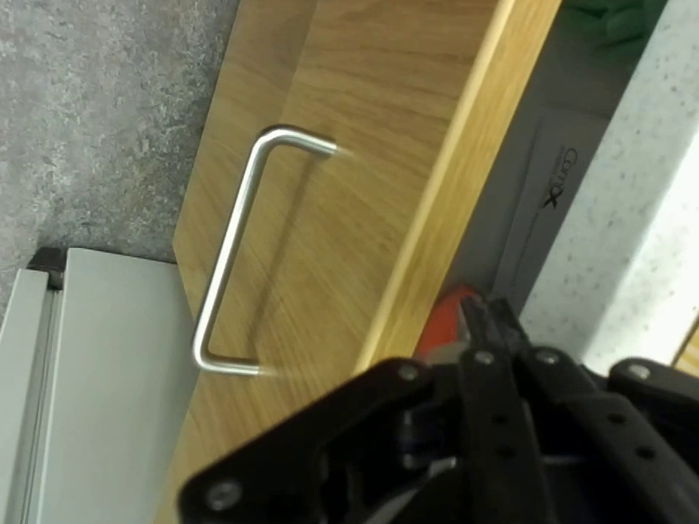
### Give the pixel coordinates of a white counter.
(648, 239)

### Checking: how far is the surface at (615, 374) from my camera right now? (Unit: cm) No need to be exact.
The z-distance from the camera to the surface at (615, 374) is 12cm.

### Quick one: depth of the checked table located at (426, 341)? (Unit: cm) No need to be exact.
I can't tell, because I don't see any checked table.

